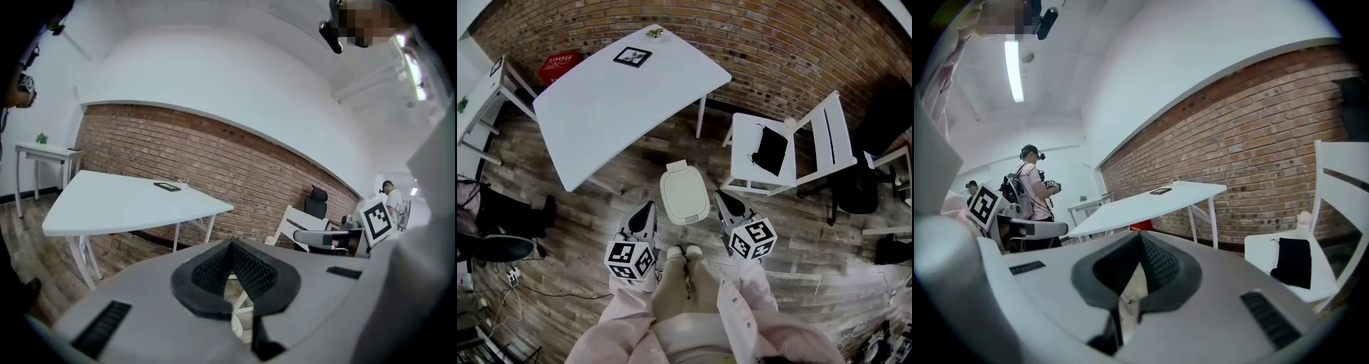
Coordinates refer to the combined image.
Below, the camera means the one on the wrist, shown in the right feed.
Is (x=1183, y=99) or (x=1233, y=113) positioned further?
(x=1183, y=99)

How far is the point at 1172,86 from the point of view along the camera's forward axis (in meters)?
0.683

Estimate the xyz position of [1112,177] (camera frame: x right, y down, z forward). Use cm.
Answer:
(-62.6, -4.2, 218.2)

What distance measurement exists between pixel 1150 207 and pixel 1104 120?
1.715m

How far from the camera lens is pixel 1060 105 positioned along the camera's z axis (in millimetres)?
1976

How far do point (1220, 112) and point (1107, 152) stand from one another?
66.48 inches

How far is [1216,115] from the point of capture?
0.643 meters

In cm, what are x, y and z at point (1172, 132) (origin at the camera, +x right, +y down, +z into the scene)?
(29.1, -45.7, 97.1)

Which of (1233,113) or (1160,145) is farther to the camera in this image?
(1160,145)

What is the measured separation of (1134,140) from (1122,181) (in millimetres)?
819

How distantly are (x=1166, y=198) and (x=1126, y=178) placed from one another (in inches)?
50.42

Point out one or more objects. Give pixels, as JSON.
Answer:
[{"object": "tube lamp", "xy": [1014, 67]}]

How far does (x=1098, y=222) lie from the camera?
511 mm

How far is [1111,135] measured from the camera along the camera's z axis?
61.02 inches

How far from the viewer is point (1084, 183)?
2423 mm

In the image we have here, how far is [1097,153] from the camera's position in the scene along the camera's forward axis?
2154mm

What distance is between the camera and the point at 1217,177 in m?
0.762

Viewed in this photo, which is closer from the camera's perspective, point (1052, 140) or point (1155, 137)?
point (1155, 137)
